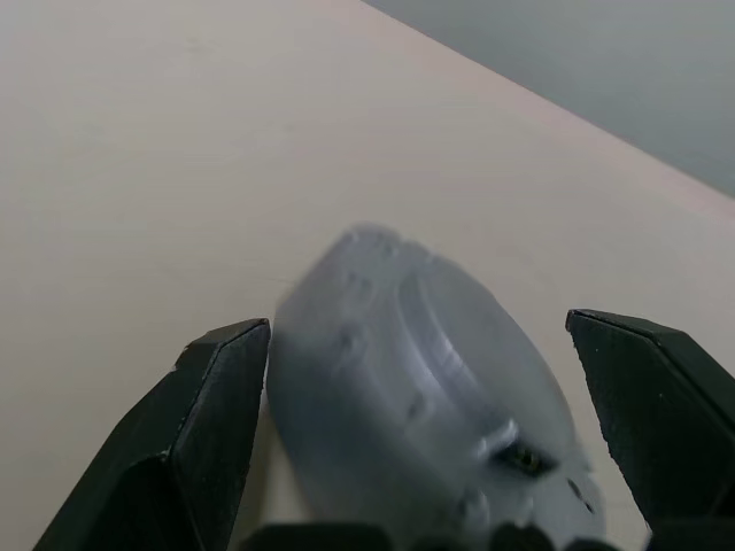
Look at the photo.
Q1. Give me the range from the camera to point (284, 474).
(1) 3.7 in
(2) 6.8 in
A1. (1) 3.7 in

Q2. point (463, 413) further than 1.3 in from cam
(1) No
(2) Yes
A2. (2) Yes

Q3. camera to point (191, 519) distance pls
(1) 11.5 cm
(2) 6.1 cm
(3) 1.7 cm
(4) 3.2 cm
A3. (2) 6.1 cm

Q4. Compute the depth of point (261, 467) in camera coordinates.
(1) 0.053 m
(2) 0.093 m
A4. (2) 0.093 m

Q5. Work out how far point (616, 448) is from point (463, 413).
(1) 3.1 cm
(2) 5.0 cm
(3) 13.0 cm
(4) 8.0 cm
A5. (1) 3.1 cm

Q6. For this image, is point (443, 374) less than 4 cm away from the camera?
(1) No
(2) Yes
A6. (1) No

